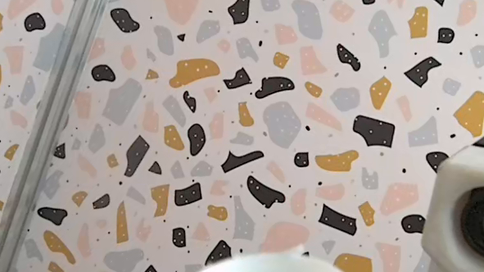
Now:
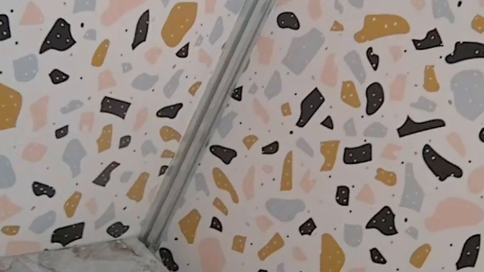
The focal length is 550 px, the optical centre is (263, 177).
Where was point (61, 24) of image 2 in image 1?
out of view
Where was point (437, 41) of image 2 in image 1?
[246, 79]
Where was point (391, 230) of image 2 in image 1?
hidden
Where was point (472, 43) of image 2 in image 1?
[277, 77]
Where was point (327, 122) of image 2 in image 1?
[154, 168]
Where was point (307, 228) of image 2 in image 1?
out of view
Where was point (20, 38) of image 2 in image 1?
out of view
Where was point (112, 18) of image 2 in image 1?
out of view
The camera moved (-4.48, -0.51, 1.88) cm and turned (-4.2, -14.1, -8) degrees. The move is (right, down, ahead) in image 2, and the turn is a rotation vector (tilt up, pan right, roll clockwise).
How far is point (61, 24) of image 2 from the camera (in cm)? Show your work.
In image 1: out of view, so can't triangulate
Depth by eye ≈ 60.5 cm
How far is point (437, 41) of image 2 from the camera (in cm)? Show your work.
In image 1: (246, 79)
Lens distortion: small, but non-square pixels can throw off triangulation
Depth by eye ≈ 73.2 cm
